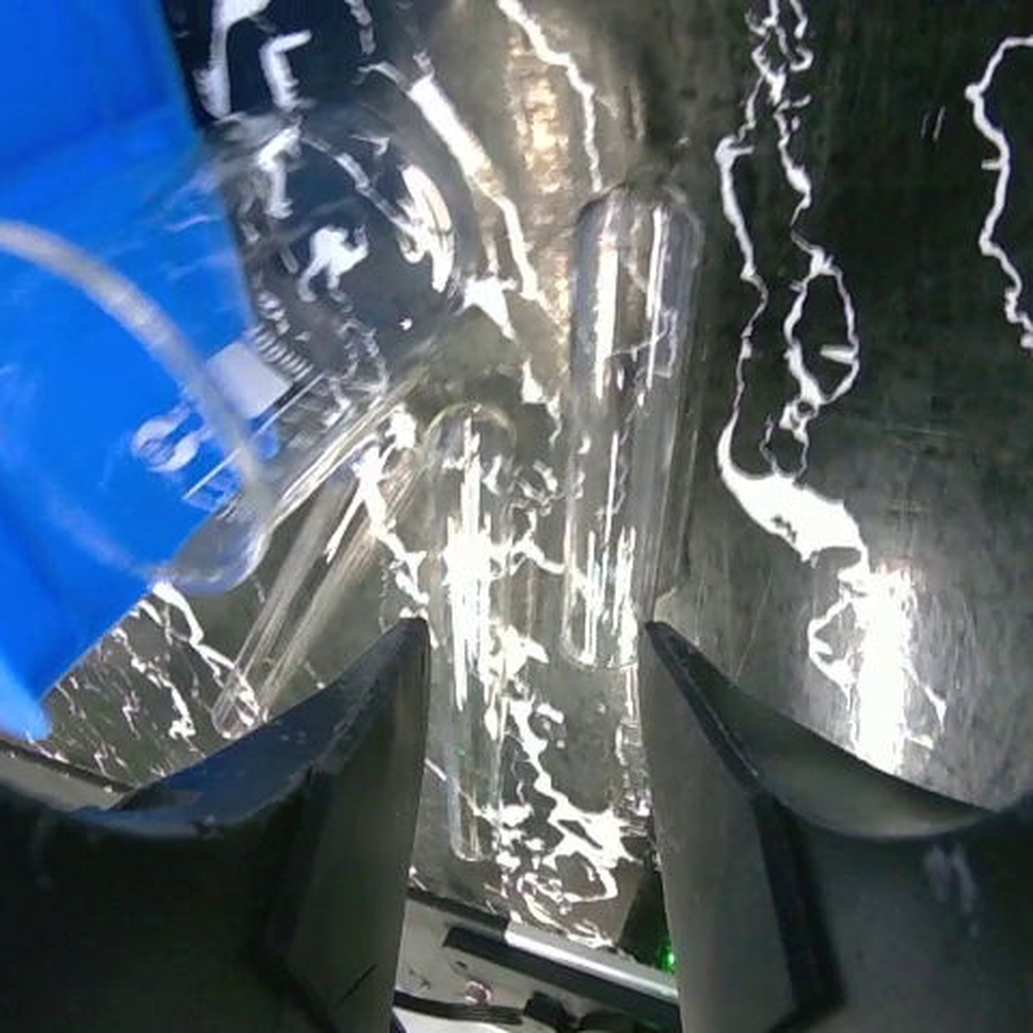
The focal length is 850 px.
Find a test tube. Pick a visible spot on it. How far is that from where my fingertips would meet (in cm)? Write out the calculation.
Where the fingertips would meet: pixel (532, 635), depth: about 14.9 cm
Test tube: pixel (635, 257), depth: about 14.0 cm
Forward = object depth - fingertip depth = 14.0 - 14.9 = -0.9 cm
Right of the fingertips: about 1.7 cm
Down from the fingertips: about -6.4 cm
Straight-line distance = sqrt(forward^2 + right^2 + down^2) = sqrt((-0.9)^2 + 1.7^2 + (-6.4)^2) = 6.7 cm
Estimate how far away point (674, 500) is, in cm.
17.0
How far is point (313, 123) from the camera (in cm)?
14.9
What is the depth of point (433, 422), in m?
0.18
